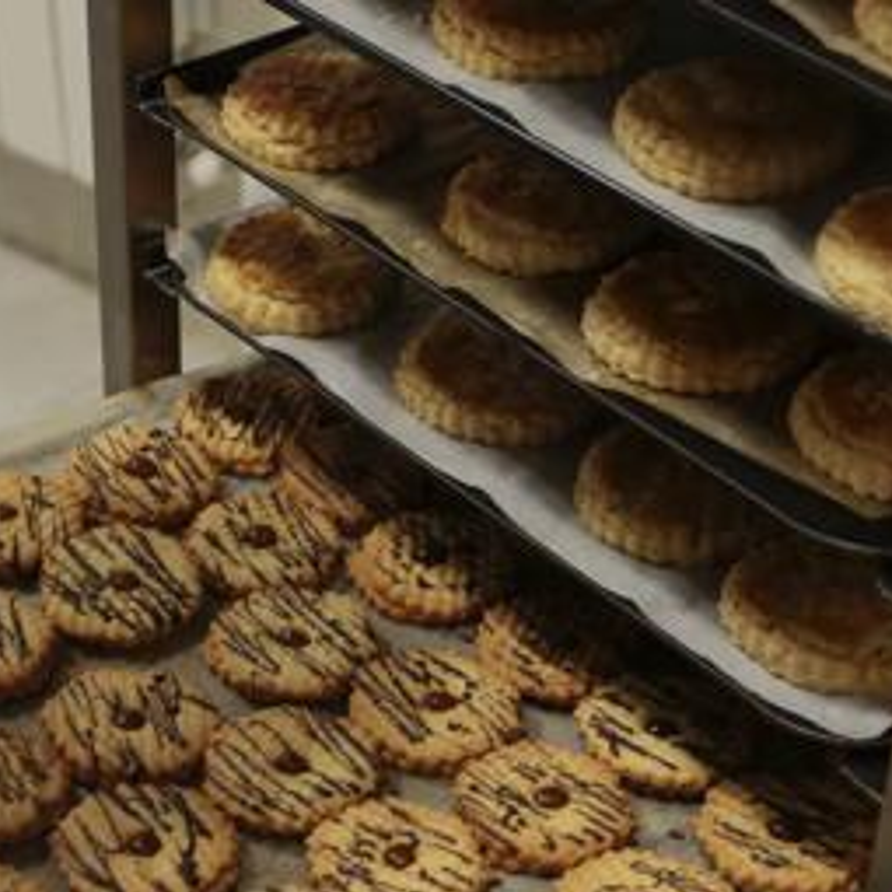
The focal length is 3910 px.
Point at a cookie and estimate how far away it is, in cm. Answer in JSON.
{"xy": [736, 127], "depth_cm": 141.1}
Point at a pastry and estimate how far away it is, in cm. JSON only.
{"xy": [694, 327], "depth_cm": 146.9}
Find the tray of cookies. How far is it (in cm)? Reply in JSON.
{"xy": [169, 799], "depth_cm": 150.3}
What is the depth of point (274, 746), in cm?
152.8
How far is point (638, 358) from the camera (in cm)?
146.2
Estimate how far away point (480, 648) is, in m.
1.59
